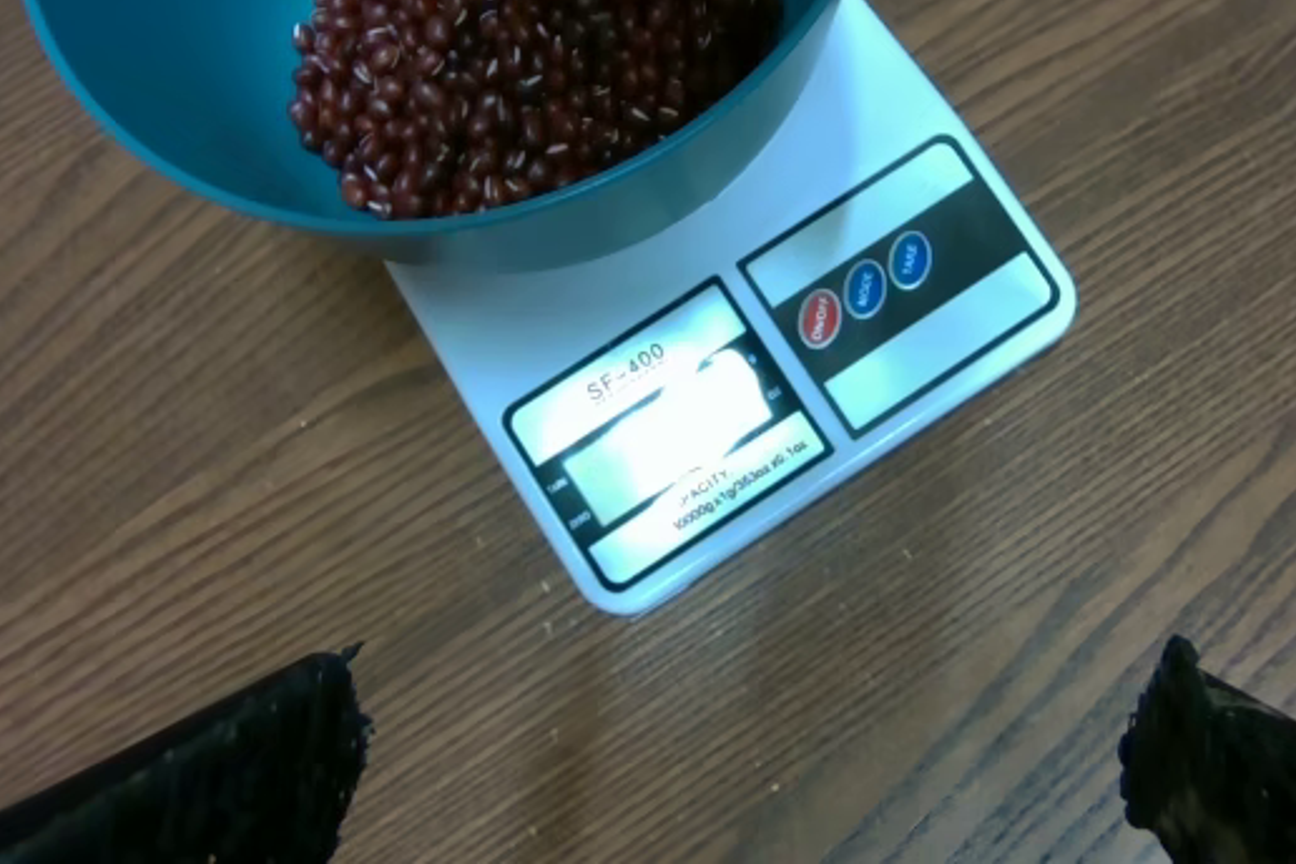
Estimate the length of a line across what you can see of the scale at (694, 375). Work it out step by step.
Actual size ~ 15.1 cm
Edges: (495, 454), (980, 150)
Size in the image = sqrt((980 - 495)**2 + (454 - 150)**2) = 572 px
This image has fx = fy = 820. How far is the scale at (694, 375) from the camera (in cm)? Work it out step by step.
Depth = focal length * actual size / size in the image = 820 * 15.1 / 572 = 21.6 cm
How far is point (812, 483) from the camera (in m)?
0.209
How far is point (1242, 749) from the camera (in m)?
0.078
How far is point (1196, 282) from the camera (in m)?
0.228
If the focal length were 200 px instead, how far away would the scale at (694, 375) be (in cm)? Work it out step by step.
Depth = focal length * actual size / size in the image = 200 * 15.1 / 572 = 5.3 cm
